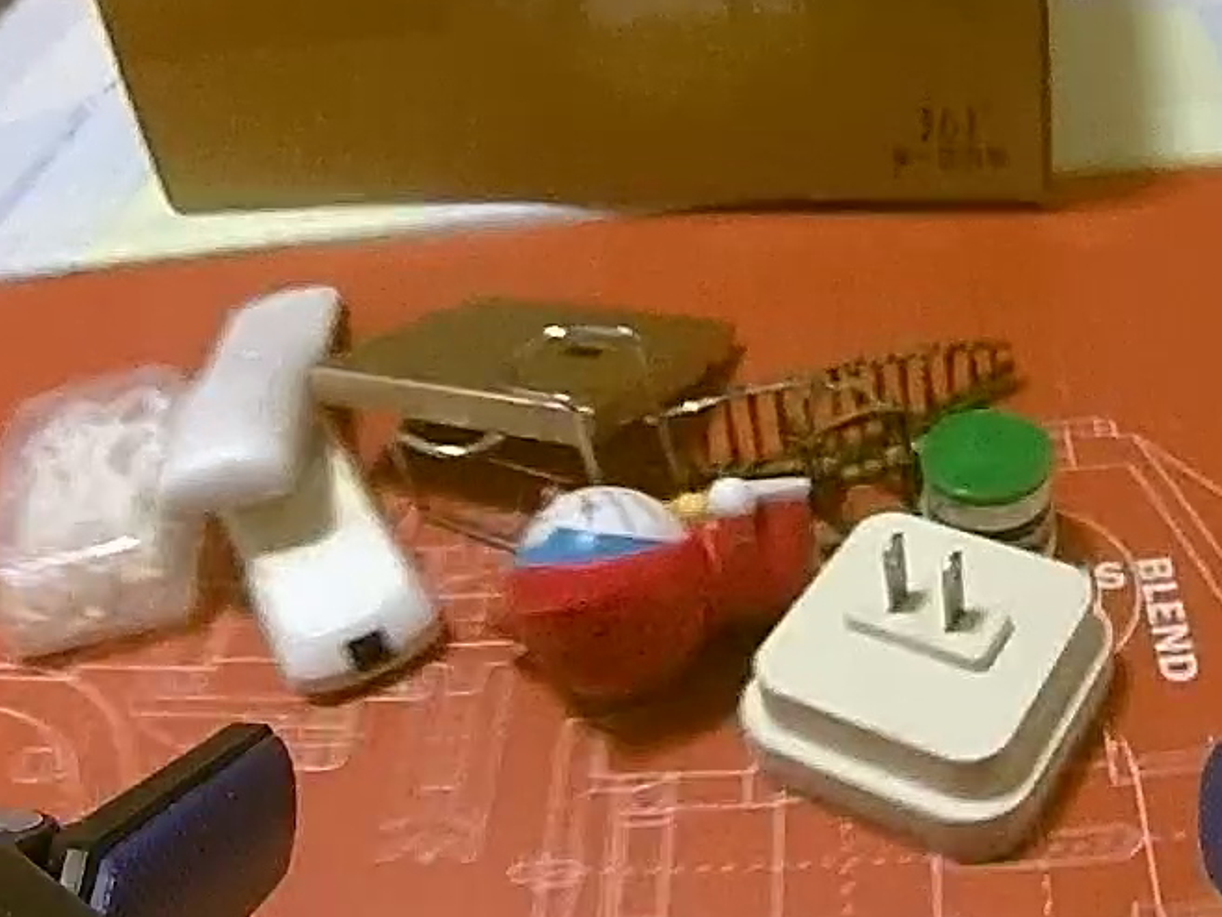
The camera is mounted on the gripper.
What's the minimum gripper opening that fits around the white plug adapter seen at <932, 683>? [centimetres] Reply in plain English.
The real-world width of the white plug adapter seen at <932, 683> is close to 6.3 cm.

